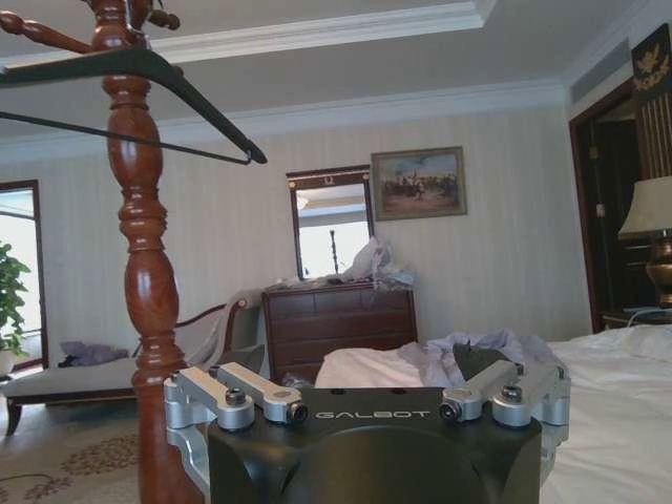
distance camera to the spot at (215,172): 147 in.
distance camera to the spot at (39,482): 85 in.
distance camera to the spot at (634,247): 130 in.
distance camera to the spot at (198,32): 104 in.
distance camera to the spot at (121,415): 126 in.
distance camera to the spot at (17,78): 18 in.
